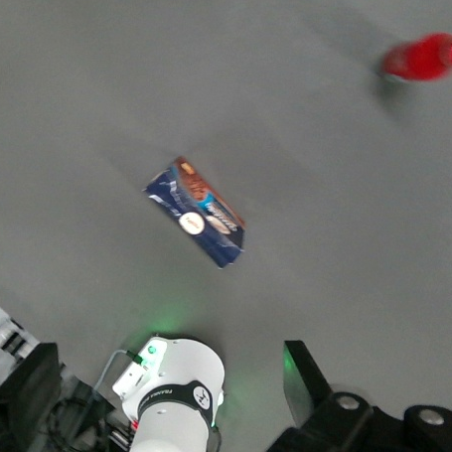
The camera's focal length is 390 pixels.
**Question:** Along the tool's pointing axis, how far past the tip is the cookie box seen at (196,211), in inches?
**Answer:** 12.0

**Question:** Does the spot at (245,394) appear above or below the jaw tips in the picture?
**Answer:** below

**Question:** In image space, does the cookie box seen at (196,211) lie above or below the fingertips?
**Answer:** above

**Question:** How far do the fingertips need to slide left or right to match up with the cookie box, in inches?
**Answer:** right 0.5

